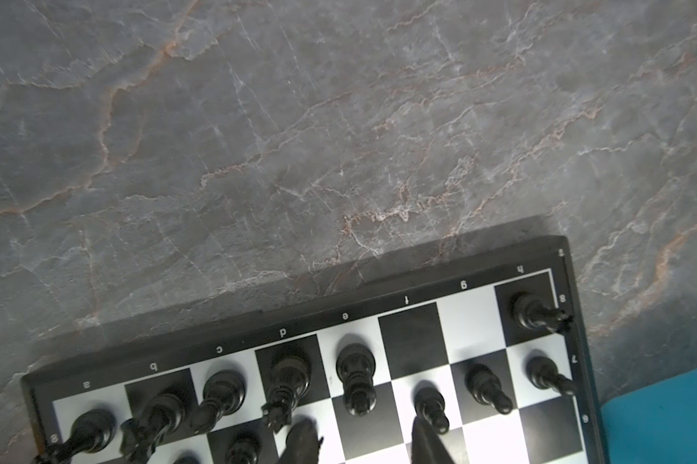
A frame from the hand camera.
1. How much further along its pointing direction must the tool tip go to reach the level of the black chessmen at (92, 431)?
3.3 centimeters
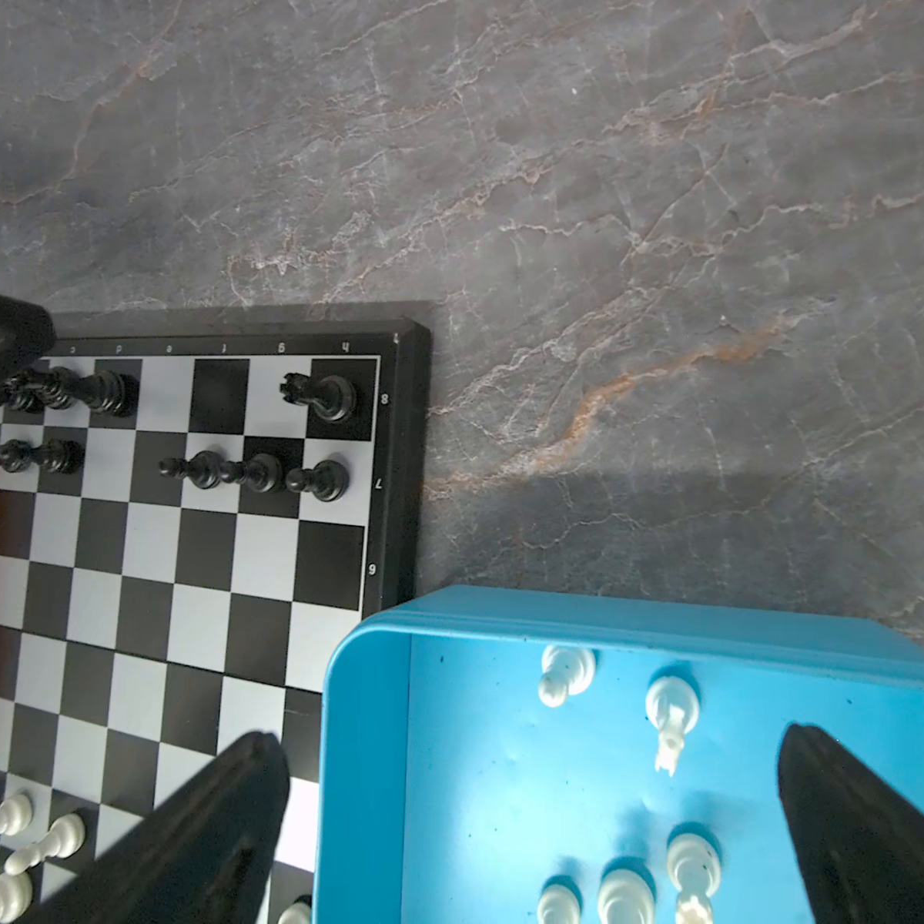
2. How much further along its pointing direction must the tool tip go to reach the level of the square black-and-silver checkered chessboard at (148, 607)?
12.1 centimeters
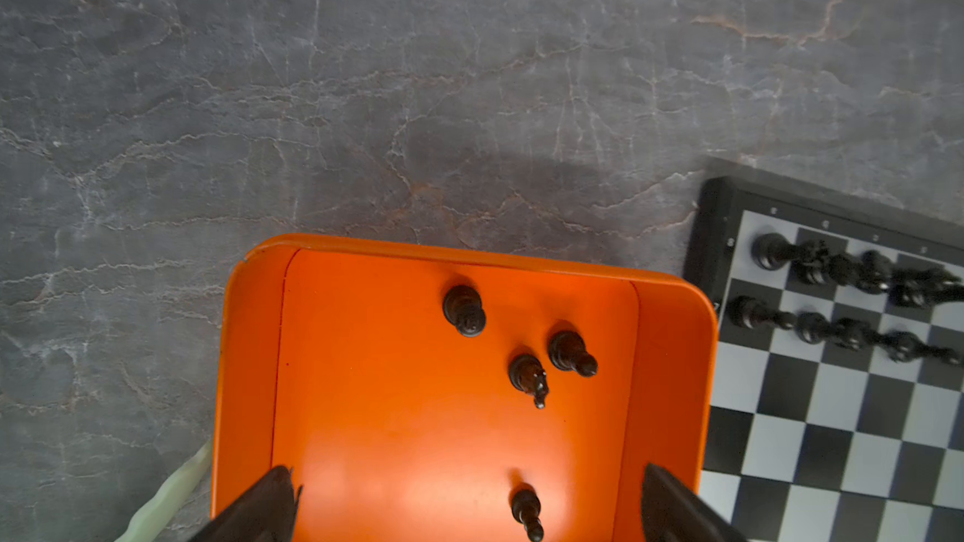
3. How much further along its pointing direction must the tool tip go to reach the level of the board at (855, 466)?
7.6 centimeters
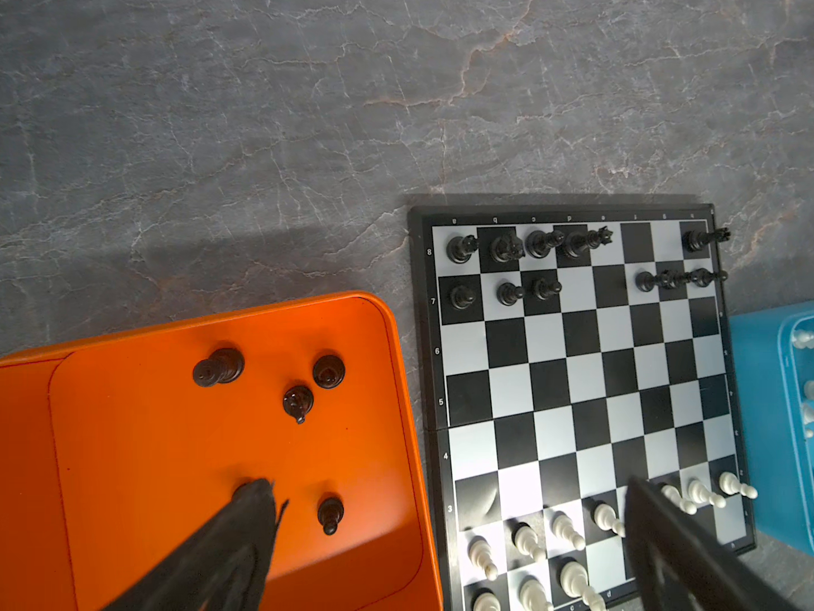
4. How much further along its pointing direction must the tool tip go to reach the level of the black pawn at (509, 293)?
17.0 centimeters
